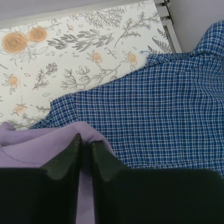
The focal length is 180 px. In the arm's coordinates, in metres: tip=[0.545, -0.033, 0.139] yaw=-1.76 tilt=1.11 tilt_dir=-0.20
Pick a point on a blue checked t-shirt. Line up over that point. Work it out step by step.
Blue checked t-shirt: at (161, 117)
Spot straight below the gripper: (85, 137)
Error right in the picture ≈ 0.103 m
Error up in the picture ≈ 0.037 m
Picture right, in the arm's axes = (cos(yaw), sin(yaw)) = (cos(-1.76), sin(-1.76)) = (-0.188, -0.982)
Picture up, in the arm's axes = (-sin(yaw), cos(yaw)) = (0.982, -0.188)
Move = error right × picture right + error up × picture up = 0.103 × (-0.188, -0.982) + 0.037 × (0.982, -0.188) = (0.017, -0.108) m
New position = tip + move = (0.545, -0.033) + (0.017, -0.108) = (0.562, -0.141) m
Distance to move = √(0.017² + (-0.108)²) = 0.109 m
Lined up before the move (within 0.02 m)? 0.109 ≥ 0.02, so no
